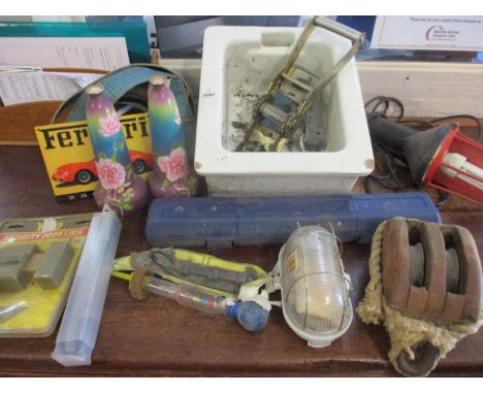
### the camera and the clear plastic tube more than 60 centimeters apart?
Yes.

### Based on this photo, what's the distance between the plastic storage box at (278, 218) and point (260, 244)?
Straight line: 6.5 centimeters.

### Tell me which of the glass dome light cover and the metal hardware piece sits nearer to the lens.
The glass dome light cover, it seems.

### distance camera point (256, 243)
Depth: 99.0 centimeters.

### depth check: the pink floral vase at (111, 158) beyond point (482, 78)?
No.

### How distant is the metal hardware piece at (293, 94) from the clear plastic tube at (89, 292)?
I'd say 51.1 centimeters.

